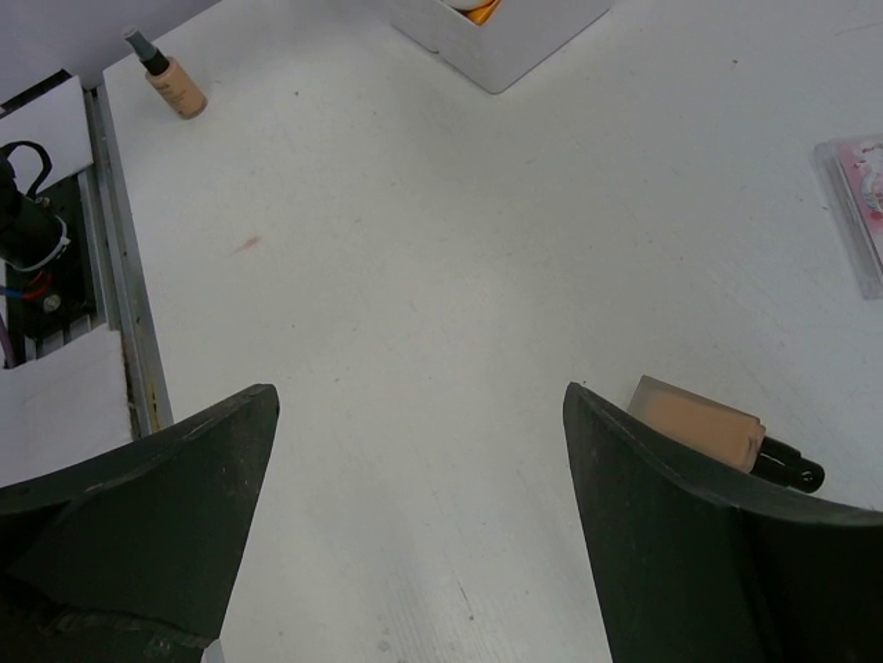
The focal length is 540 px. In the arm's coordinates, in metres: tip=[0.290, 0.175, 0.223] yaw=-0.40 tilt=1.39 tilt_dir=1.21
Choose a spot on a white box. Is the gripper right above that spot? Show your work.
White box: at (526, 31)
Spot straight below the gripper: (510, 525)
Error right in the picture ≈ 0.042 m
Error up in the picture ≈ 0.380 m
Picture right, in the arm's axes = (cos(yaw), sin(yaw)) = (cos(-0.40), sin(-0.40)) = (0.921, -0.389)
Picture up, in the arm's axes = (-sin(yaw), cos(yaw)) = (0.389, 0.921)
Move = error right × picture right + error up × picture up = 0.042 × (0.921, -0.389) + 0.380 × (0.389, 0.921) = (0.187, 0.334) m
Goal = tip + move = (0.290, 0.175) + (0.187, 0.334) = (0.477, 0.509) m
Distance to move = √(0.187² + 0.334²) = 0.383 m
Lined up (within 0.02 m)? 0.383 ≥ 0.02, so no
